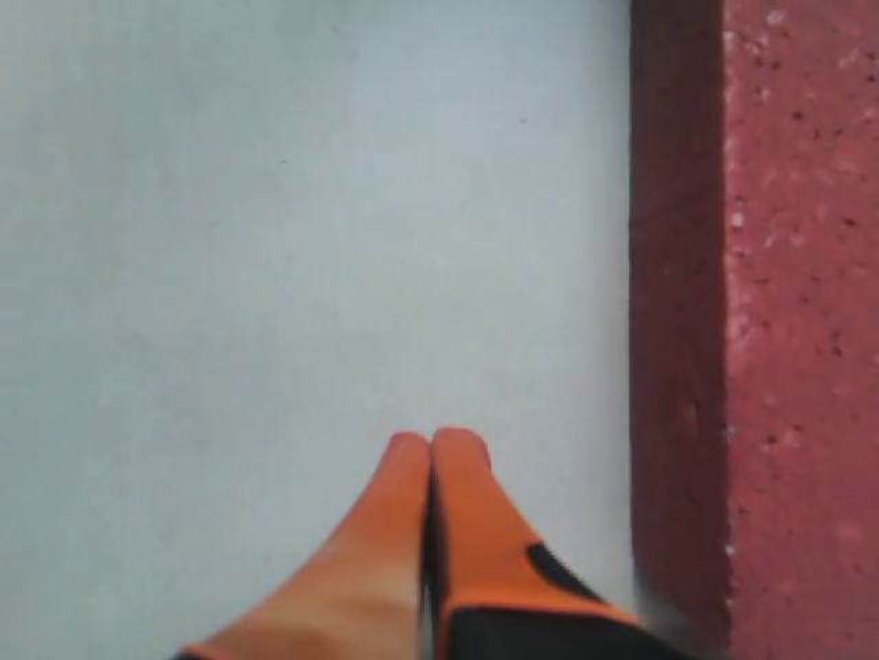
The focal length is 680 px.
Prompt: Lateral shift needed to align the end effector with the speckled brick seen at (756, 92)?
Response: 5.5 cm to the right

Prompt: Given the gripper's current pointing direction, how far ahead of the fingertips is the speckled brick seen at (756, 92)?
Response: 2.0 cm

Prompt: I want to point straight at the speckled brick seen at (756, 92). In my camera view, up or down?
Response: up

